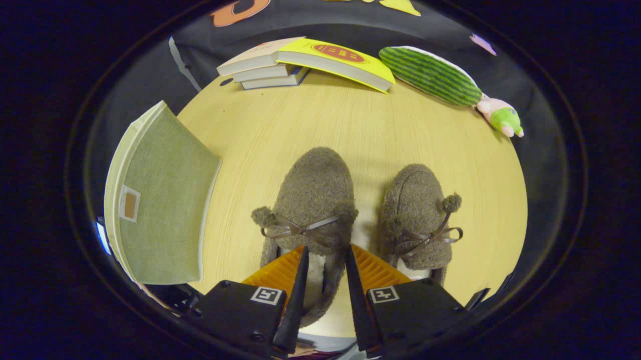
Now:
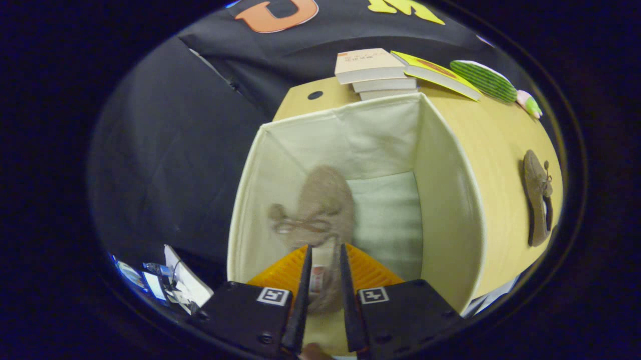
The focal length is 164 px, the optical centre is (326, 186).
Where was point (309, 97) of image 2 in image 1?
[221, 84]
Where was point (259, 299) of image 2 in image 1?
on the gripper
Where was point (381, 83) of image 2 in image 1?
[254, 72]
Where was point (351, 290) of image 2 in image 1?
on the gripper
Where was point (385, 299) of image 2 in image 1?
on the gripper
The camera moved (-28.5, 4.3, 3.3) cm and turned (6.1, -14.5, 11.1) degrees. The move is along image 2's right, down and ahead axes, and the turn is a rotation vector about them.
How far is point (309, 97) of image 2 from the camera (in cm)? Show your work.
Same point in image 1: (221, 84)
Lens distortion: too large to triangulate
Depth by eye: about 49.8 cm
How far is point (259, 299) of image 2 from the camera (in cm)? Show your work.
Same point in image 1: it moves with the camera, so can't triangulate
Depth by eye: about 5.6 cm
